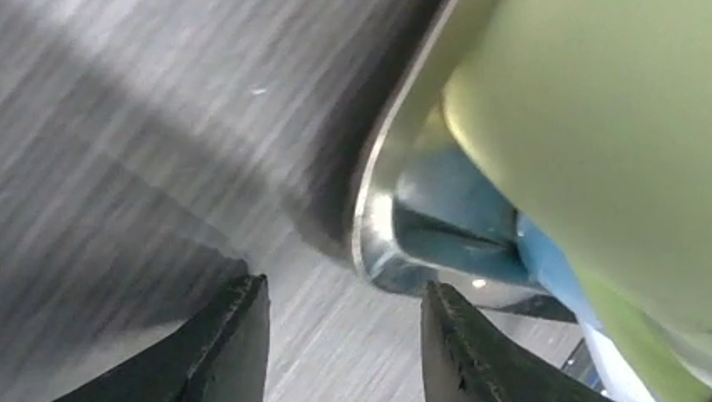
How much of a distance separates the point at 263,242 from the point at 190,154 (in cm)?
3.1

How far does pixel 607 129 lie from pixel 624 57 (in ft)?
0.043

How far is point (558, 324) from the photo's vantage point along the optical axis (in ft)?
1.001

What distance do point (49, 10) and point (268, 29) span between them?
1.48 inches

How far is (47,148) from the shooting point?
0.100 meters

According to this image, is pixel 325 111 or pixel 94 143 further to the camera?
pixel 325 111

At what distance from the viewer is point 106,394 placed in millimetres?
84

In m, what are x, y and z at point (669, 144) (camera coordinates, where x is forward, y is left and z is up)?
(0.119, -0.051, 0.009)

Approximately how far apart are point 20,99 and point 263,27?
1.60 inches

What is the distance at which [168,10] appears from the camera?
0.103 meters

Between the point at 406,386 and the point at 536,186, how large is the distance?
111 mm

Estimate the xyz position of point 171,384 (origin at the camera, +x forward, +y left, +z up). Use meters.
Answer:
(0.087, 0.022, -0.022)

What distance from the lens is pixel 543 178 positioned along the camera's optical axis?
0.464ft

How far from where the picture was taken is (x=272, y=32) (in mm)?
120

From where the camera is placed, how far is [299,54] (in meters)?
0.127

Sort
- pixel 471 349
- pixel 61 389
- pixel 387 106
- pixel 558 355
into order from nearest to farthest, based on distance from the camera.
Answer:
pixel 471 349 < pixel 61 389 < pixel 387 106 < pixel 558 355

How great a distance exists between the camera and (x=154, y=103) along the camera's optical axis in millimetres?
110

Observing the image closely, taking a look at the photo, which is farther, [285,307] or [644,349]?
[285,307]

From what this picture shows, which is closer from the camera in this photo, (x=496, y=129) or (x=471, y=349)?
(x=471, y=349)

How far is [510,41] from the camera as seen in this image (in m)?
0.146

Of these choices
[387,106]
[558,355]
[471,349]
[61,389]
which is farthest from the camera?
[558,355]

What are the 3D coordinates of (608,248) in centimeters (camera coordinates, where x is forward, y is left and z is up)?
(13.2, -4.6, -0.9)
